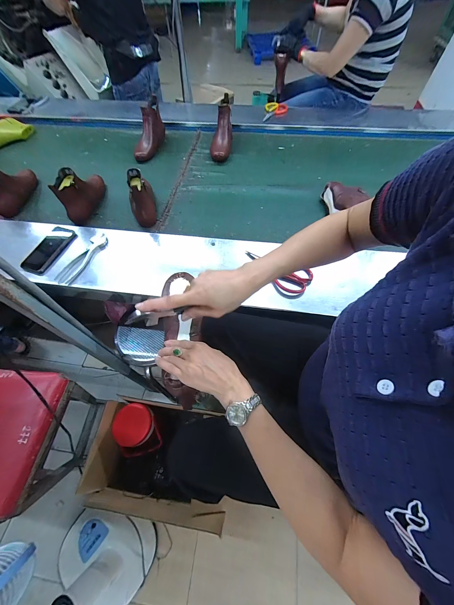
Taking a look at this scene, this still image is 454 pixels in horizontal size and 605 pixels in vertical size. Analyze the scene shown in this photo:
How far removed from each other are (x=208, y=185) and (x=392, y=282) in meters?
0.834

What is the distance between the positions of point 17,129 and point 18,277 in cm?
109.8

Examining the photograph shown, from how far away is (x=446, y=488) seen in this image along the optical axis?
0.482ft

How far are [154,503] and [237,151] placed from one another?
137.4cm

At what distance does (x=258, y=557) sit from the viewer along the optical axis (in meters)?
0.919

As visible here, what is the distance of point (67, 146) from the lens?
3.504 feet

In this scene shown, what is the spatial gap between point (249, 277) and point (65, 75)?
197.1 centimetres

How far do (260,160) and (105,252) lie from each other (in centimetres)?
72.9

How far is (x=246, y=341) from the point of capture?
582 mm

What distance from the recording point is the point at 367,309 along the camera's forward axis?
0.723ft

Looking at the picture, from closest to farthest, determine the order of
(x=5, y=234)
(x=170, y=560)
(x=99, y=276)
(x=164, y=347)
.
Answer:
(x=164, y=347), (x=99, y=276), (x=5, y=234), (x=170, y=560)

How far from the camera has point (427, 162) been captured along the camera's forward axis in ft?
0.689

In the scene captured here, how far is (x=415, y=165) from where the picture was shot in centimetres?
22.9

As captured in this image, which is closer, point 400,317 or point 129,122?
point 400,317

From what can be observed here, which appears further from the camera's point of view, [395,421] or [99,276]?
[99,276]

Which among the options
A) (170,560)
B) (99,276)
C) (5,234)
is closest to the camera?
(99,276)

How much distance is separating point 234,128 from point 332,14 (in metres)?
0.664

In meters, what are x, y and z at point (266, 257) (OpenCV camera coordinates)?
(0.062, -0.071, 0.359)

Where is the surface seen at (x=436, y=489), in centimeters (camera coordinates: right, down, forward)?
(13.9, 12.4, 15.1)

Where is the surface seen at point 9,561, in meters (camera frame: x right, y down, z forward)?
(-0.397, 0.472, 0.417)

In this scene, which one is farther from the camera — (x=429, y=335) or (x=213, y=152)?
(x=213, y=152)

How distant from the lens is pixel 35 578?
860 mm

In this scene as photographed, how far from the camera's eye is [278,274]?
0.349m
